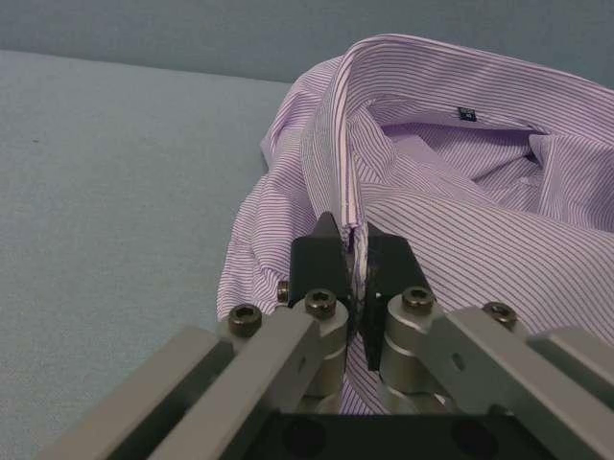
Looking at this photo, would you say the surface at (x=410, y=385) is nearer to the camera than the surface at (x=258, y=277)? Yes
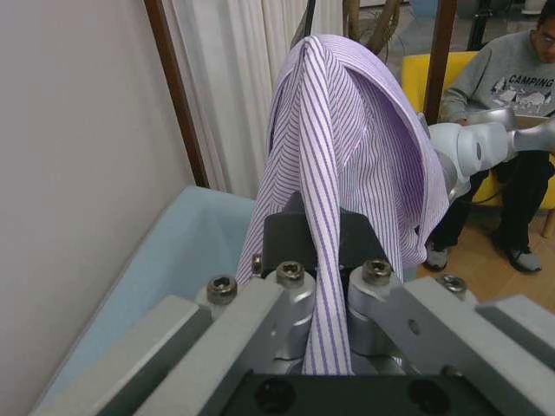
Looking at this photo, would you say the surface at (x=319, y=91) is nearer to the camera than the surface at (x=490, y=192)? Yes
